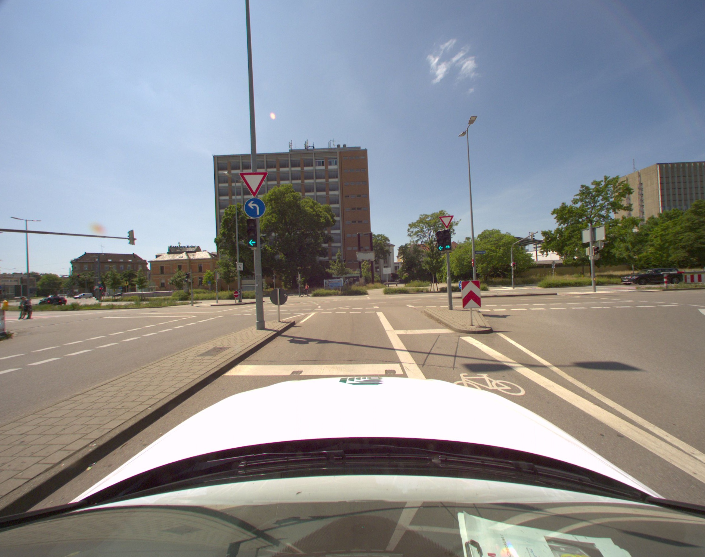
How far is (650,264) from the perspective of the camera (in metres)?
47.7

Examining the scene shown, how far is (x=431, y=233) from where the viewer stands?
6048cm

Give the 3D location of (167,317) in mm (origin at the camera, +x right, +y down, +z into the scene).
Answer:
(-9992, 2118, 13905)

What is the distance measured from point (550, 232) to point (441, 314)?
140ft

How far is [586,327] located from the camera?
7.17 metres

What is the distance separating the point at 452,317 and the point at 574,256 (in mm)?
41911

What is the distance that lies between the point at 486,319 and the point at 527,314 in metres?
1.87

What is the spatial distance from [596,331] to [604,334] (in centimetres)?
35

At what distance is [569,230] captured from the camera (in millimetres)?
38037

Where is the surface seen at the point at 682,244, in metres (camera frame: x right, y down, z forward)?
(50.00, -4.89, 40.62)

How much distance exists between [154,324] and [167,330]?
299 cm

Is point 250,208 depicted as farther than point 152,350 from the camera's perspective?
Yes

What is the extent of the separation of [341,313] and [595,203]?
49765mm

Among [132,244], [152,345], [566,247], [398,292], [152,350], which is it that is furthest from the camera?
[566,247]

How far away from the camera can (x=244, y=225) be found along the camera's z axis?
170 ft

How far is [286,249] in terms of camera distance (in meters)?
44.7

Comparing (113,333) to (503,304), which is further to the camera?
(503,304)

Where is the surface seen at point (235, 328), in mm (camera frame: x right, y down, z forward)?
(-4045, 1705, 8775)

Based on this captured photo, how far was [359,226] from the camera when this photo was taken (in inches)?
2897

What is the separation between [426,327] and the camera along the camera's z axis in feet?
26.0

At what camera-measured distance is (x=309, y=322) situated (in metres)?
9.37

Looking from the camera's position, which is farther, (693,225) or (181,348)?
(693,225)

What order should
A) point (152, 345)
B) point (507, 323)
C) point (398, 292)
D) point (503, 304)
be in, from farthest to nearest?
point (398, 292) → point (503, 304) → point (507, 323) → point (152, 345)
